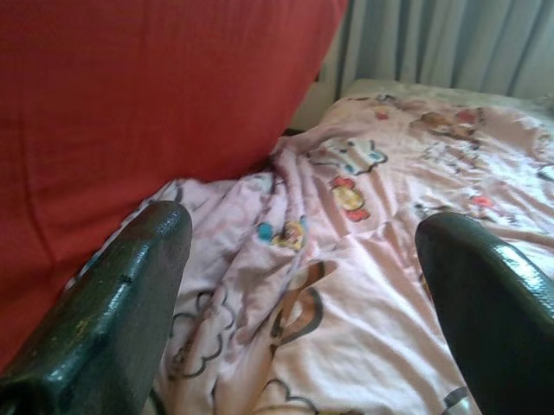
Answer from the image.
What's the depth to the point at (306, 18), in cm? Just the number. 57
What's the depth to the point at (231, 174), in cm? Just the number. 71
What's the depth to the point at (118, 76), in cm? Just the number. 29
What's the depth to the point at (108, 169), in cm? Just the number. 35
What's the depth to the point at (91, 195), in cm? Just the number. 34
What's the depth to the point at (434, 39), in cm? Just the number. 136
